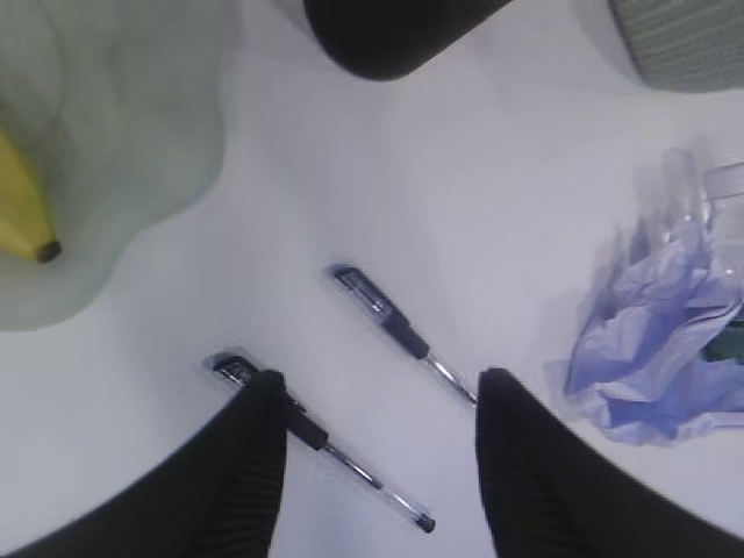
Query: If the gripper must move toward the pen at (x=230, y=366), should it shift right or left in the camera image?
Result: left
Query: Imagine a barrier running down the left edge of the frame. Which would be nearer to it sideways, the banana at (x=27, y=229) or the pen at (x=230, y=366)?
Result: the banana
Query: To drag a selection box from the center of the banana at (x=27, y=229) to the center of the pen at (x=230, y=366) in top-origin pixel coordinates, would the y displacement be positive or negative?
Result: positive
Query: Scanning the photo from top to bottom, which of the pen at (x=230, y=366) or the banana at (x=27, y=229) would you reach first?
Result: the banana
